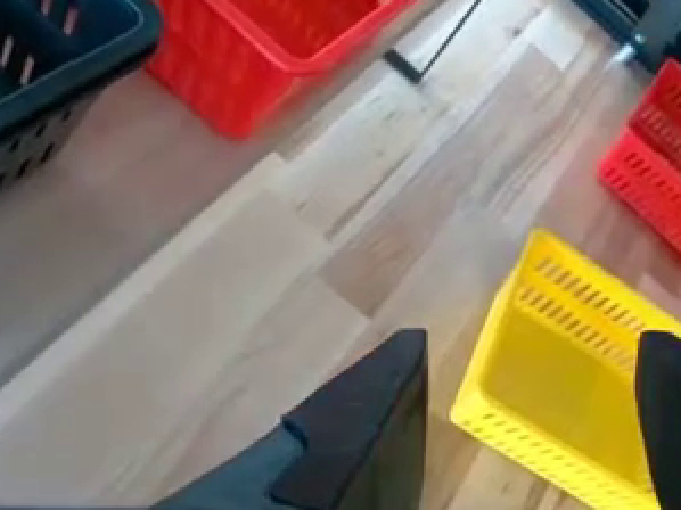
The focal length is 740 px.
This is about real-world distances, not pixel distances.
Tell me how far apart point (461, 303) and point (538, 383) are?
0.212 feet

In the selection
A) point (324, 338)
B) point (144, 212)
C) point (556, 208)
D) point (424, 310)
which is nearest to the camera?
point (144, 212)

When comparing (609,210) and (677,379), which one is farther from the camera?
(609,210)

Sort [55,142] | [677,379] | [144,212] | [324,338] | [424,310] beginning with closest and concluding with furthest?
[677,379] < [55,142] < [144,212] < [324,338] < [424,310]

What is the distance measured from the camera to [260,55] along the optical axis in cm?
19.7

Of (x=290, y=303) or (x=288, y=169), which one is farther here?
(x=288, y=169)

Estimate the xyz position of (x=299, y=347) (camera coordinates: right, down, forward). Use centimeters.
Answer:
(-1.9, 4.6, 38.0)

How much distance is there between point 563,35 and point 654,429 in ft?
1.831

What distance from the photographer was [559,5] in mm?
607

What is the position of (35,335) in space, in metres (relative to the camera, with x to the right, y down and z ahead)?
(-0.072, 0.019, 0.195)

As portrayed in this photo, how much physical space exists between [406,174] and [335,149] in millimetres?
46

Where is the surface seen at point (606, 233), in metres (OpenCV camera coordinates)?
(0.189, -0.015, 0.501)

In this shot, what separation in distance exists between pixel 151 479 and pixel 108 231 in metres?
0.154

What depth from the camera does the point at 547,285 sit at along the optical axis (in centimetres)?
41.7

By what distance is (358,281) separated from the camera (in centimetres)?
40.9

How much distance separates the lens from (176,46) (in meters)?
0.217

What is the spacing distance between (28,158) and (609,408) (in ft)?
1.154

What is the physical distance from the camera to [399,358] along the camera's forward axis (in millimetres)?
94

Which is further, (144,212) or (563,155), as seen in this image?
(563,155)

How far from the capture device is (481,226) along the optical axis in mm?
459

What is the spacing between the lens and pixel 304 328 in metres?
0.385

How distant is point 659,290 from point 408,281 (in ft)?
0.654

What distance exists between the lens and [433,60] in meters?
0.510
